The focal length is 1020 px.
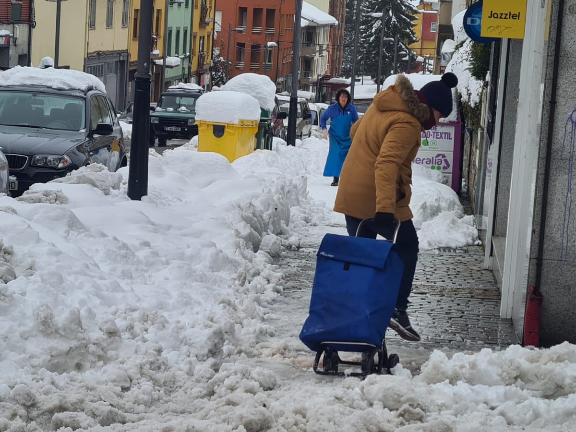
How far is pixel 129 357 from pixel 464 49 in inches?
556

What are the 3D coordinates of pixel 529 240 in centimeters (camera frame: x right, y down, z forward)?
(160, 16, 677)

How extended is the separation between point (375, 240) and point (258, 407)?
1.37m

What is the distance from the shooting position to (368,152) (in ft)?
21.2

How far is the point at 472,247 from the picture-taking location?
10967 mm

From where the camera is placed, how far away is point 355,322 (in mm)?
5658

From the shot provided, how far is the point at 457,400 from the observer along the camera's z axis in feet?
16.8

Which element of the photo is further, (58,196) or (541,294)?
(58,196)

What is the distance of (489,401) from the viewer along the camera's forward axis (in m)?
5.15

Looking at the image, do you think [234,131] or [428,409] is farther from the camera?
[234,131]

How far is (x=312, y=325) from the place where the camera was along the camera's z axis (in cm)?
579

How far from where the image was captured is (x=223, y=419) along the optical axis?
15.6 feet

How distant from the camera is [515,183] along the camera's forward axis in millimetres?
7421

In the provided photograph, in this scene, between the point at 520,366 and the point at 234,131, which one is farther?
the point at 234,131

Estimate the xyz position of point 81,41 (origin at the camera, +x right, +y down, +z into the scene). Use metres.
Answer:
(-10.33, -8.75, 50.51)

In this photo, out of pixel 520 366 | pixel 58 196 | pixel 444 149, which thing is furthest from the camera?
pixel 444 149

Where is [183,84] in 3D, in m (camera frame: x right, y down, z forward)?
(-3.98, -5.01, 38.50)

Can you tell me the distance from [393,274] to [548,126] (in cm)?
163

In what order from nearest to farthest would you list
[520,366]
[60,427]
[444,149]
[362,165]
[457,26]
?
[60,427]
[520,366]
[362,165]
[444,149]
[457,26]

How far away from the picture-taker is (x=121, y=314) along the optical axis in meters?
6.06

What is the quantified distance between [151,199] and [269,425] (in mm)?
5498

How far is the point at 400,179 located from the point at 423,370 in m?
1.41

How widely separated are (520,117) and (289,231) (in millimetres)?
4214
